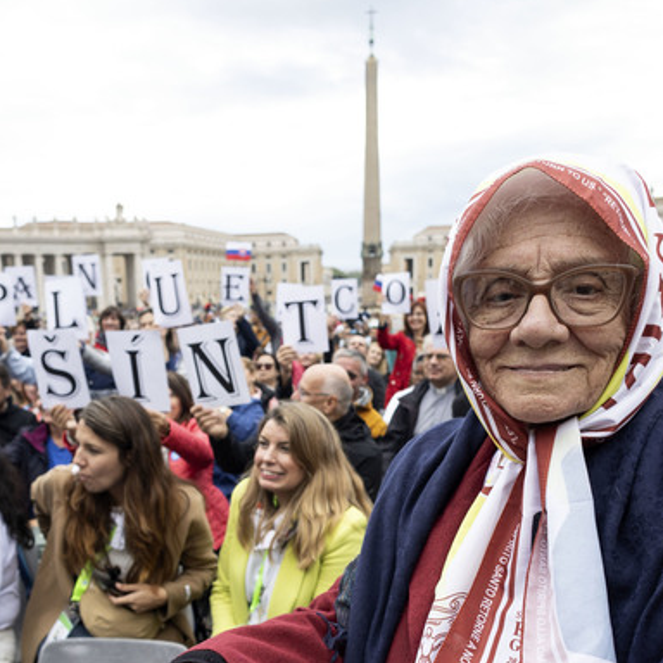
Figure out the length of the eyeglasses near [558, 290]. (in inches) Answer in JSON.
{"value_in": 5.7}
